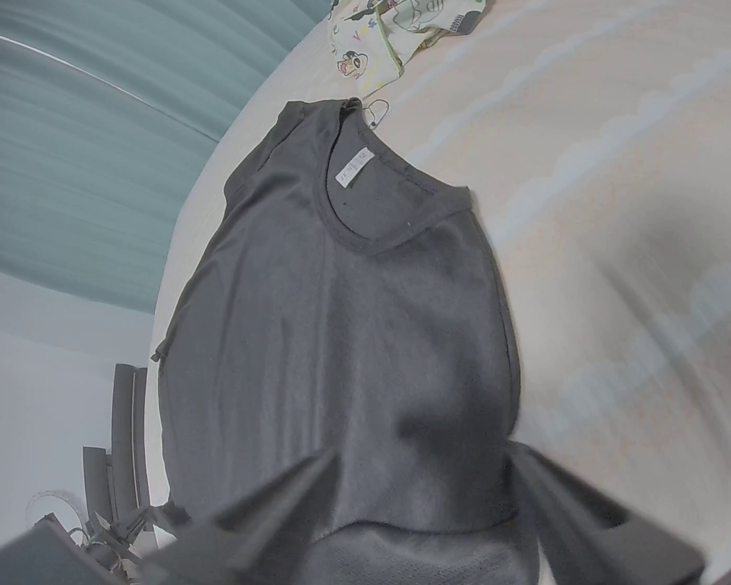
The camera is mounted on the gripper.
| point (330,229) vs point (297,214) farther | point (297,214) |
| depth order point (313,81) vs point (550,446) - farther | point (313,81) |
| point (313,81) → point (297,214) length | 327 mm |
| point (374,111) distance to camera | 212 mm |
| distance camera to point (578,406) | 67 mm |
| measured distance point (550,446) to point (578,406) | 17 mm |
